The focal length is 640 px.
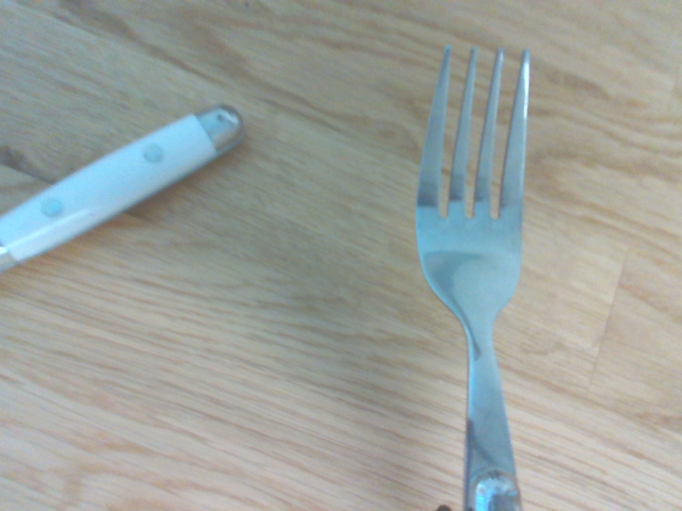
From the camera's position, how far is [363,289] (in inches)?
7.78

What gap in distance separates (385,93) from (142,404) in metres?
0.121

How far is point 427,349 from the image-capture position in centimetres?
19.6

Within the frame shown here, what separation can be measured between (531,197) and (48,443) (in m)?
0.161

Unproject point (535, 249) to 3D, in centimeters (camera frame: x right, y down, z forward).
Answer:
(6.1, 0.0, 20.4)

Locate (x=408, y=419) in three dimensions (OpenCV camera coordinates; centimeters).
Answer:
(2.0, 5.0, 19.2)

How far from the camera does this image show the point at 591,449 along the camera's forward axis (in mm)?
195

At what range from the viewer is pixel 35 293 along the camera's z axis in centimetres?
18.9

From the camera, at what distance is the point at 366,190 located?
0.203m

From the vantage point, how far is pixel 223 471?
18.5 centimetres

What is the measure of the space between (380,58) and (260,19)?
0.041m

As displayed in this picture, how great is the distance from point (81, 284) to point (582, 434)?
15.5cm

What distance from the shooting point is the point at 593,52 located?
0.219 m

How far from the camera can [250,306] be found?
19.3cm

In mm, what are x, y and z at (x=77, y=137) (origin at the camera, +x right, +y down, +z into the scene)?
(-81, -34, 199)

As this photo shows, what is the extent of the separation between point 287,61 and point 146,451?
0.126 metres

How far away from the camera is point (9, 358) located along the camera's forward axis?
0.607ft

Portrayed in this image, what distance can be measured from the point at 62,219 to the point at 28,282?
2.6 cm
